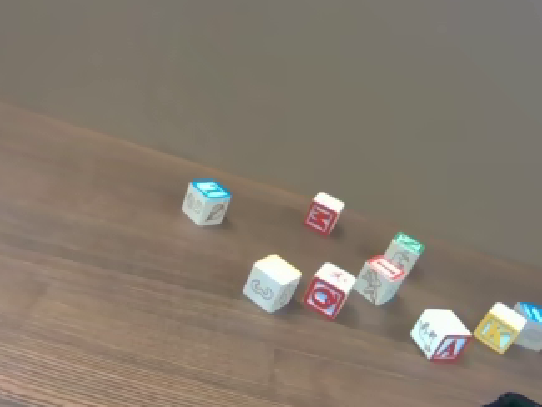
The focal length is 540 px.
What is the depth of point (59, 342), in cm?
32.7
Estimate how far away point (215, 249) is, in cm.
47.9
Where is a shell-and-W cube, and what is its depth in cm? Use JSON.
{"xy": [205, 204], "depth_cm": 49.6}
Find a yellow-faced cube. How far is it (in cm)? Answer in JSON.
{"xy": [497, 329], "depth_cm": 47.8}
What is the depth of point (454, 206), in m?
0.65
